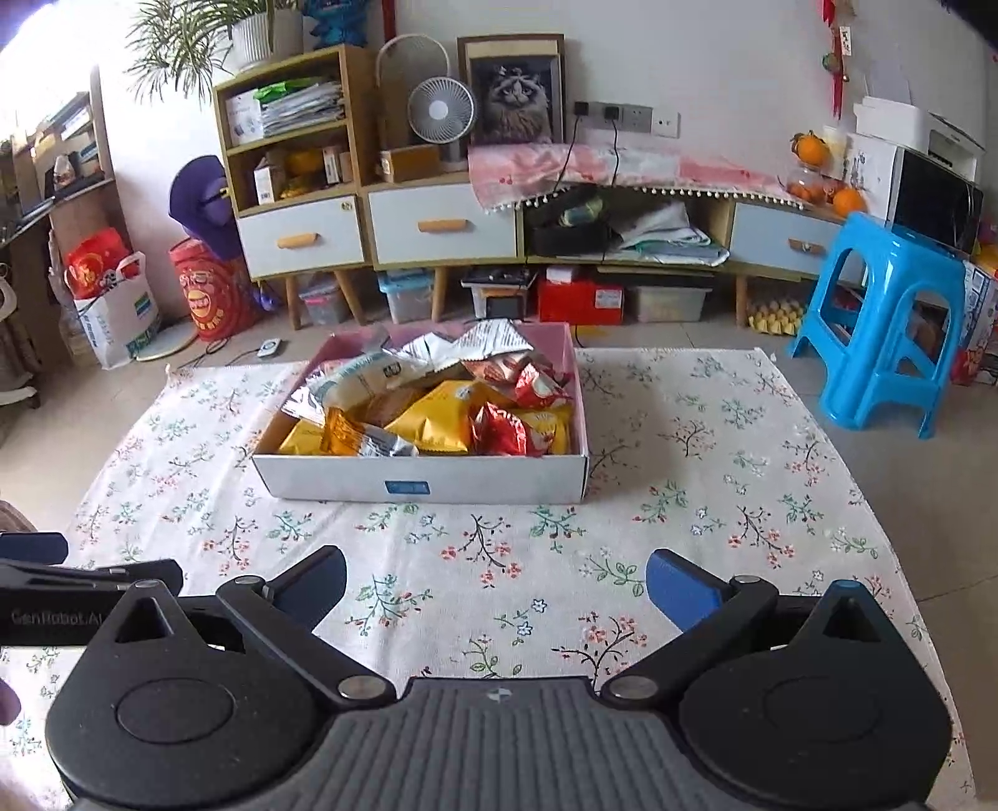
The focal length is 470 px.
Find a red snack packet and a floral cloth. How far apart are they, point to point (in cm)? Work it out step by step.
Red snack packet: at (497, 432), depth ≈ 32.6 cm
Floral cloth: at (712, 463), depth ≈ 35.9 cm
Offset across the image ≈ 18.0 cm
Depth offset = 35.9 - 32.6 = 3.3 cm
Straight-line distance = √(offset across the image² + depth offset²) = √(18.0² + 3.3²) = 18.3 cm
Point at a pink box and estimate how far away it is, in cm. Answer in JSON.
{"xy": [431, 480], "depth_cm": 32.0}
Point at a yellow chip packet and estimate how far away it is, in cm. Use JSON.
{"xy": [435, 423], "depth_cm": 32.7}
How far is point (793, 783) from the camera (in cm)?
3.2
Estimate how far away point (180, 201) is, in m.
0.961
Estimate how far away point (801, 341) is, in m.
1.056
